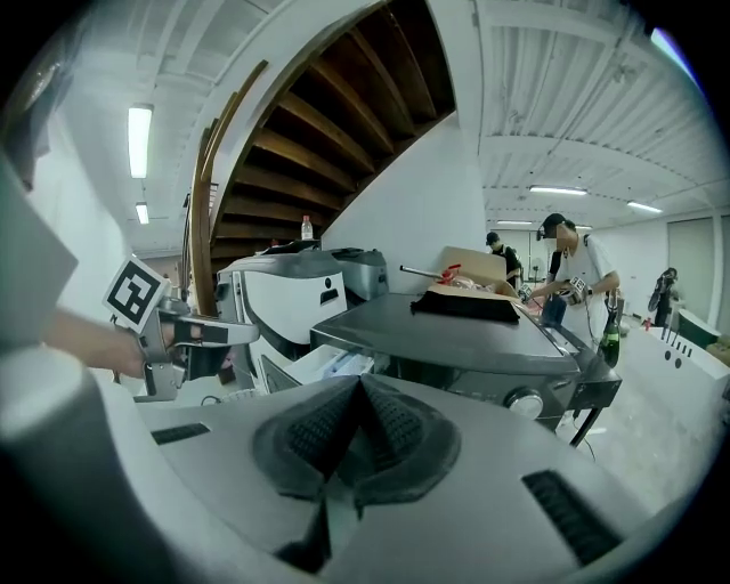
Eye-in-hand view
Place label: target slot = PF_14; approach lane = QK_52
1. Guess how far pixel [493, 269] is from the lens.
1.26 m
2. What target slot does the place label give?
The target slot is PF_14.
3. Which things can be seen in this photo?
In view are a wooden staircase, a clear bottle with a red cap, a cardboard box, a dark green bottle, a black-and-white square marker, ceiling lights and several people.
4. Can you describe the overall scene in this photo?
A wide fisheye view shows a white indoor workspace with a gripper's dark, textured jaws in the foreground and grey and white equipment behind them. A wooden staircase curves up above the equipment. On the right, people in caps are standing in the room, one of them in a white shirt working with something in their hands.
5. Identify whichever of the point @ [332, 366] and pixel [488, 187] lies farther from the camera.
pixel [488, 187]
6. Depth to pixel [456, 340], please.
0.33 m
